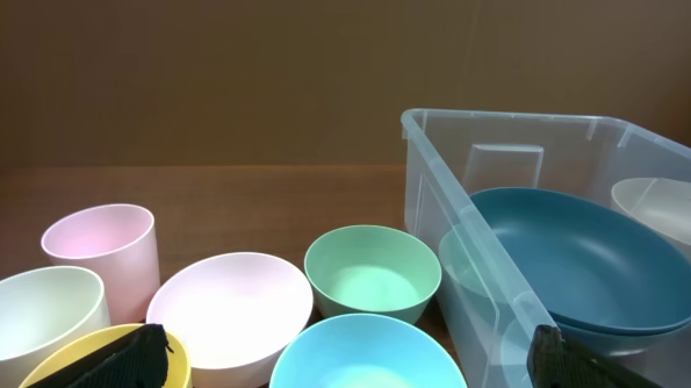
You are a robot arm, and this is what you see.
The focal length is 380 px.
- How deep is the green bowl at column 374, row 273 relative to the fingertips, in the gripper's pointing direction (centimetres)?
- Around 24.4 cm
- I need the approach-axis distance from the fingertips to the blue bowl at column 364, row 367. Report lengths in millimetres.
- Around 128 mm
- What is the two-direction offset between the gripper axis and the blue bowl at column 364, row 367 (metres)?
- Right by 0.010 m; down by 0.155 m
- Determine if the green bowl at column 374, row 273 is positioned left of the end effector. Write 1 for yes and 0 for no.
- 0
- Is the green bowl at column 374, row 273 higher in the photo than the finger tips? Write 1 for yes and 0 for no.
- 1
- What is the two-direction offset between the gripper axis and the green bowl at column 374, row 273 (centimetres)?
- Right by 2.4 cm; down by 15.3 cm
